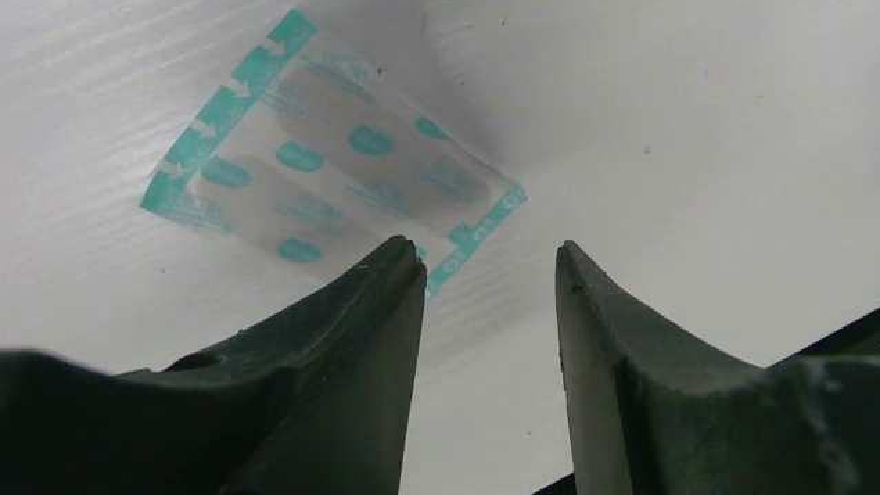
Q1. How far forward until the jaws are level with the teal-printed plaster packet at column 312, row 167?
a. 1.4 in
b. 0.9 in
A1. b

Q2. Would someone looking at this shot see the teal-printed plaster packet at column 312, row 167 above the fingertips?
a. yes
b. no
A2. a

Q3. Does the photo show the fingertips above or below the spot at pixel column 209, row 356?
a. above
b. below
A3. a

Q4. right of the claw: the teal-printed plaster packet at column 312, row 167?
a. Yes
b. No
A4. b

